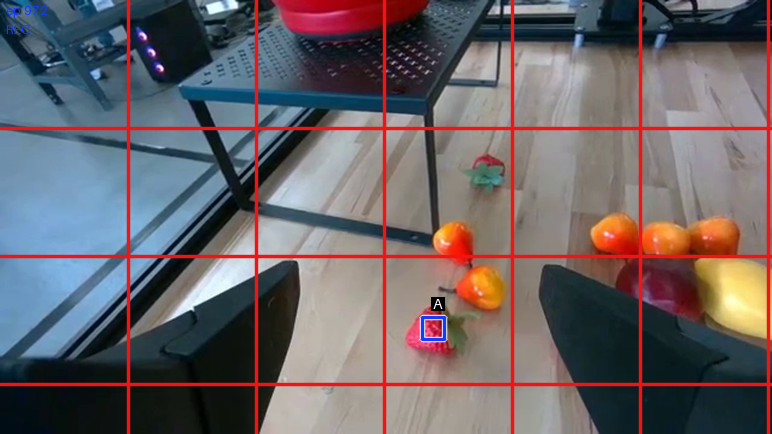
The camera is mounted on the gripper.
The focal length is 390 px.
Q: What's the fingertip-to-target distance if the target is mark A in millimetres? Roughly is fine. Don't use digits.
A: one hundred fifty-five millimetres
